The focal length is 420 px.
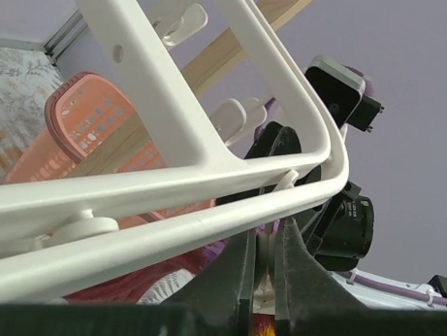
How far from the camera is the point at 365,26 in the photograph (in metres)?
0.709

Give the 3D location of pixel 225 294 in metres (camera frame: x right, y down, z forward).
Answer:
(0.001, 0.024, 0.080)

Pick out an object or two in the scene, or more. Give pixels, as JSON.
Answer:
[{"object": "hanger", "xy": [152, 88]}]

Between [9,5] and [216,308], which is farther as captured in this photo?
[9,5]

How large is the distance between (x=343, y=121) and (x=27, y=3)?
2.430 feet

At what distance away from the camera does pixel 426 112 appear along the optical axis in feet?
2.240

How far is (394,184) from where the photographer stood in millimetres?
722

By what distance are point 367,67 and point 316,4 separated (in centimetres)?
14.8

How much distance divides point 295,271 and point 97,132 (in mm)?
684

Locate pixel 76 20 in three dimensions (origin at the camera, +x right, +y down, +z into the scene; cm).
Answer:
(-30.8, -31.1, 92.5)

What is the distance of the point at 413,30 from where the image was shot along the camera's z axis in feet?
2.214

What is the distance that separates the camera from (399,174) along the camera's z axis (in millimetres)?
718

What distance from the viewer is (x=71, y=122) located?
0.713 metres

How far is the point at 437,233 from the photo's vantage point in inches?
27.75

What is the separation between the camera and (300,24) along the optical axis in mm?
757

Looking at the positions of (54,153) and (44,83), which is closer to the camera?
(54,153)

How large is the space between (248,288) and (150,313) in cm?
5.3

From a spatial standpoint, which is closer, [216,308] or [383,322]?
[383,322]
